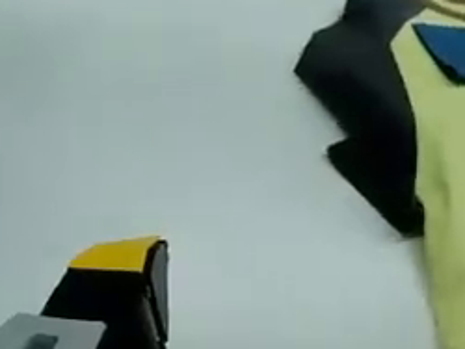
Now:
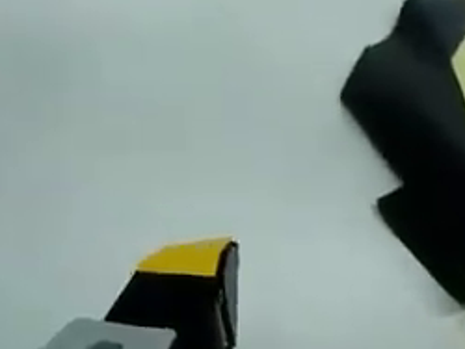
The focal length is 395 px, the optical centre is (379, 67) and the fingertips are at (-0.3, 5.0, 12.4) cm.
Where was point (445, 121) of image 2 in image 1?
[383, 91]
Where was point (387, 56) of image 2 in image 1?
[333, 40]
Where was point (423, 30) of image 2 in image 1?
[366, 18]
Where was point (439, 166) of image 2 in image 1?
[379, 125]
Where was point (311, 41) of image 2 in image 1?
[268, 30]
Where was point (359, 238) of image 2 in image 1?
[310, 187]
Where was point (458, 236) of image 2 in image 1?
[396, 177]
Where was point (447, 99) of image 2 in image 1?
[385, 73]
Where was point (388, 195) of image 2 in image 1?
[337, 144]
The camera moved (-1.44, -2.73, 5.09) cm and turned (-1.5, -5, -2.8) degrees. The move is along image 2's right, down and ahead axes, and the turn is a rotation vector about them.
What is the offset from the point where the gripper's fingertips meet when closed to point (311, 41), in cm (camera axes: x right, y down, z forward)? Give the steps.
Same point in image 1: (268, 30)
Lens distortion: too large to triangulate
Depth ≈ 30.1 cm
Right of the camera = (x − centre x) × depth / focal length = (311 − 379) × 30.1 / 395 = -5.2 cm
Down from the camera = (y − centre y) × depth / focal length = (41 − 67) × 30.1 / 395 = -2.0 cm
From the fingertips = (right, down, depth) − fingertips = (-5.2, -2.0, 30.1) − (-0.3, 5.0, 12.4) = (-4.9, -7.0, 17.7) cm
Between the fingers? no
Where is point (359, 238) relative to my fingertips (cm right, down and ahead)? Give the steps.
Same point in image 1: (310, 187)
Lens distortion: too large to triangulate
Depth ≈ 19.8 cm
Right of the camera ≈ -1.1 cm
Down from the camera ≈ 9.2 cm
From the fingertips = (right, down, depth) − fingertips = (-1.1, 9.2, 19.8) − (-0.3, 5.0, 12.4) = (-0.8, 4.2, 7.4) cm
Between the fingers? no
